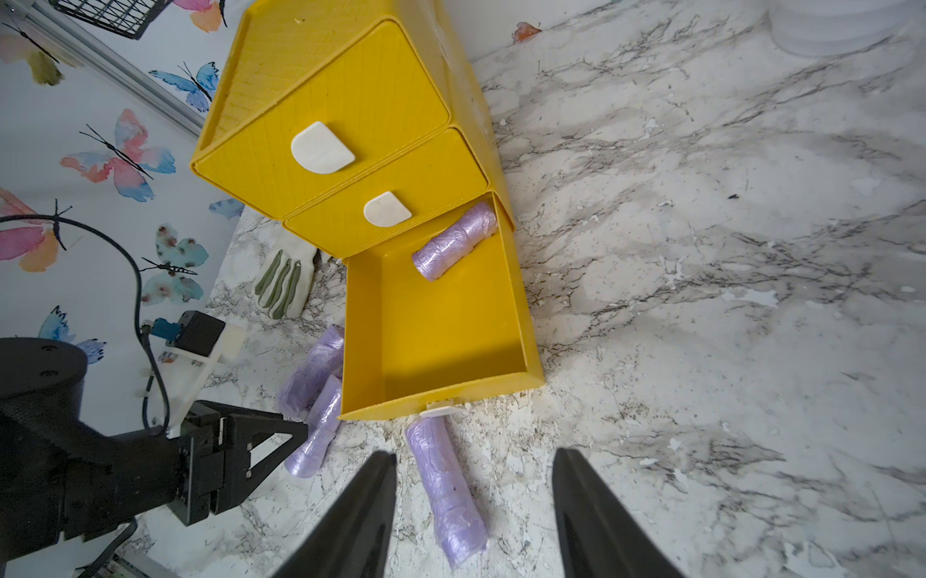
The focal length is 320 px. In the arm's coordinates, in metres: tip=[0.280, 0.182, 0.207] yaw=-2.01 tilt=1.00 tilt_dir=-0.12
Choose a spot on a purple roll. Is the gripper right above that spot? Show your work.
Purple roll: at (461, 532)
Where the gripper would land: (576, 467)
Offset right in the picture ≈ -0.086 m
Offset up in the picture ≈ -0.043 m
Picture right, in the arm's axes = (cos(yaw), sin(yaw)) = (cos(-2.01), sin(-2.01)) = (-0.425, -0.905)
Picture up, in the arm's axes = (-sin(yaw), cos(yaw)) = (0.905, -0.425)
Move = offset right * picture right + offset up * picture up = -0.086 * (-0.425, -0.905) + (-0.043) * (0.905, -0.425) = (-0.002, 0.096) m
Target = tip + move = (0.280, 0.182) + (-0.002, 0.096) = (0.278, 0.278) m
Length of the move = sqrt((-0.002)^2 + 0.096^2) = 0.096 m
Lined up (within 0.02 m)? 0.096 >= 0.02, so no
